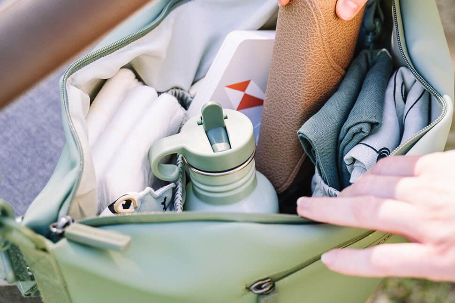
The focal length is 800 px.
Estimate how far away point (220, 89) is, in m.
0.654
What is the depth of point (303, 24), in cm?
58.8
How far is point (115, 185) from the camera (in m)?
0.571
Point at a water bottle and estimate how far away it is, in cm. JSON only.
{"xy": [217, 162], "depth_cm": 54.7}
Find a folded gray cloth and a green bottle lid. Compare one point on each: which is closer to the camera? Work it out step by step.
Folded gray cloth: pixel (348, 115), depth ≈ 61.7 cm
Green bottle lid: pixel (207, 142), depth ≈ 56.1 cm
Depths: 56.1 < 61.7
Closer: green bottle lid
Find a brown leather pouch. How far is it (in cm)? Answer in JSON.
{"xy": [303, 69], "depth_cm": 60.3}
